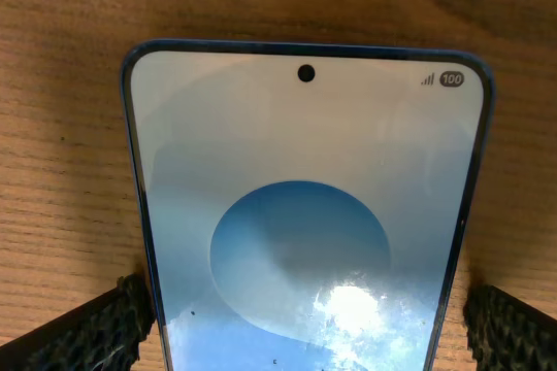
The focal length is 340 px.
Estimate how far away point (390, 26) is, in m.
0.070
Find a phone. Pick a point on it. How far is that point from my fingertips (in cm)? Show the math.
Where the fingertips would meet: at (305, 304), depth ≈ 9.5 cm
Phone: at (307, 143), depth ≈ 7.1 cm
Ahead = object depth - fingertip depth = 7.1 - 9.5 = -2.4 cm
Right of the fingertips ≈ 0.1 cm
Down from the fingertips ≈ -4.3 cm
Straight-line distance = sqrt(ahead^2 + right^2 + down^2) = sqrt((-2.4)^2 + 0.1^2 + (-4.3)^2) = 4.9 cm
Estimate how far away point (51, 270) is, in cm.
9.3
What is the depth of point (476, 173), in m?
0.074
